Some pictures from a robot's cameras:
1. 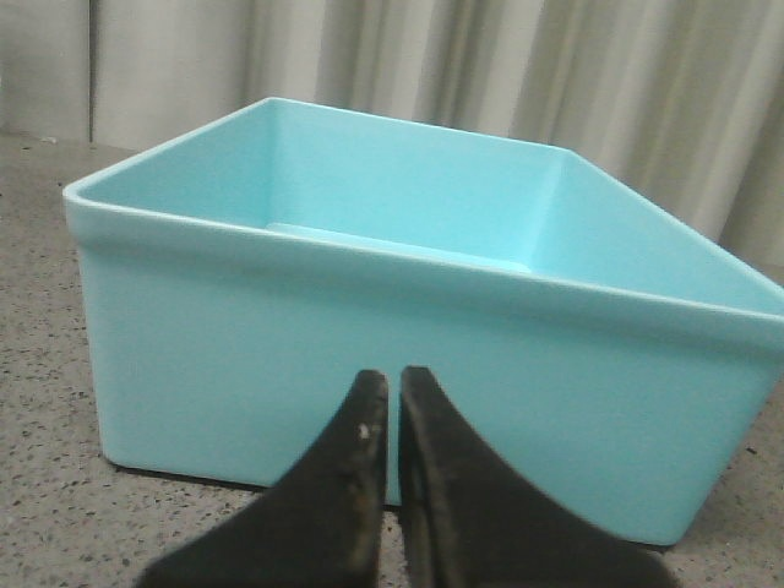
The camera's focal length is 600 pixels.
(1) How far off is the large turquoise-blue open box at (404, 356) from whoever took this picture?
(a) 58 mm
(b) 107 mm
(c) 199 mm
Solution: c
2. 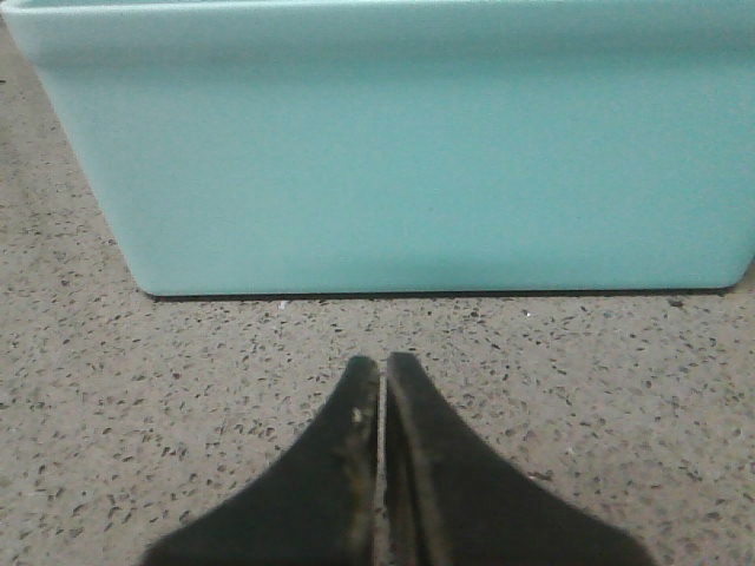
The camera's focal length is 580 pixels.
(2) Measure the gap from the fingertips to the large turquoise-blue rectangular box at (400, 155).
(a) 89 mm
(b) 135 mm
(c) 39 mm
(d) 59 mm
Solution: a
